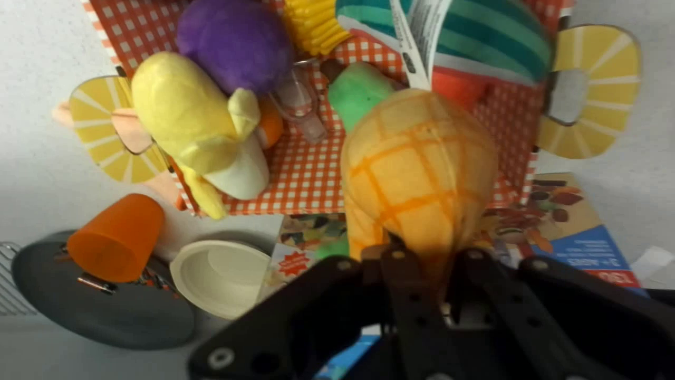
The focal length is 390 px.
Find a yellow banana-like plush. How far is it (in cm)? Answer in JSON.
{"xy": [179, 106], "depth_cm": 23.6}
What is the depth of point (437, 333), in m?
0.08
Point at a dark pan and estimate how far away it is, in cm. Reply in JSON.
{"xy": [95, 311], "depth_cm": 59.5}
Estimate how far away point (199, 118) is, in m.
0.24
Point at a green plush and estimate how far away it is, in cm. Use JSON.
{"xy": [359, 89], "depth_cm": 29.0}
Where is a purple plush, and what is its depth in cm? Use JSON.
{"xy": [235, 43], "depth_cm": 24.2}
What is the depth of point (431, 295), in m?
0.10
